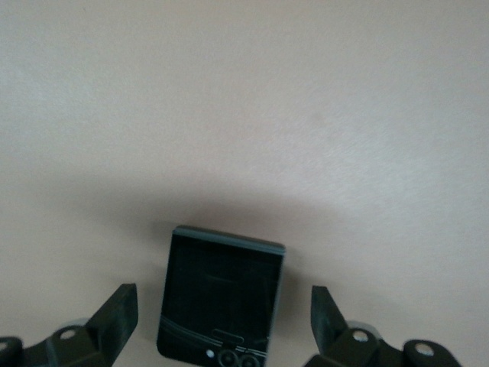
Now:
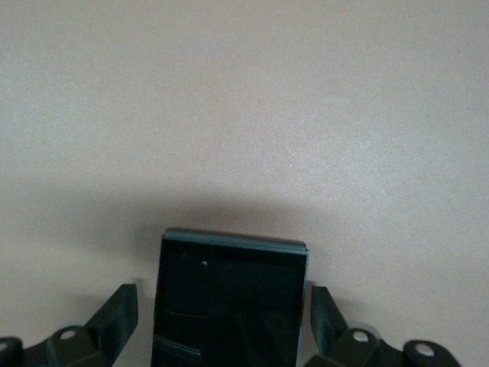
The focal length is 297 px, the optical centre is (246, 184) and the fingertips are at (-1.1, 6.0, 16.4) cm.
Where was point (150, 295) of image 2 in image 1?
[160, 280]
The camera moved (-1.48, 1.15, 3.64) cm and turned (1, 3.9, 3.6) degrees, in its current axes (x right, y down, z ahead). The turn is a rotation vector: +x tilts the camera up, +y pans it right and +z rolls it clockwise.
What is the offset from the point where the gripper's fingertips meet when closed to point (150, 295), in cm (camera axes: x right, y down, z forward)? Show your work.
Match in image 1: (160, 280)
Lens distortion: small
Without the rotation = (160, 280) rotated by (-1, -3.9, -3.6) degrees = (144, 294)
Parallax in x = 144 − 150 = -6 px, too small to triangulate
Depth ≈ 16.1 cm
Right of the camera = (x − centre x) × depth / focal length = (150 − 246) × 16.1 / 297 = -5.2 cm
Down from the camera = (y − centre y) × depth / focal length = (295 − 184) × 16.1 / 297 = 6.0 cm
From the fingertips = (right, down, depth) − fingertips = (-5.2, 6.0, 16.1) − (-1.1, 6.0, 16.4) = (-4.1, 0.0, -0.3) cm
Between the fingers? maybe
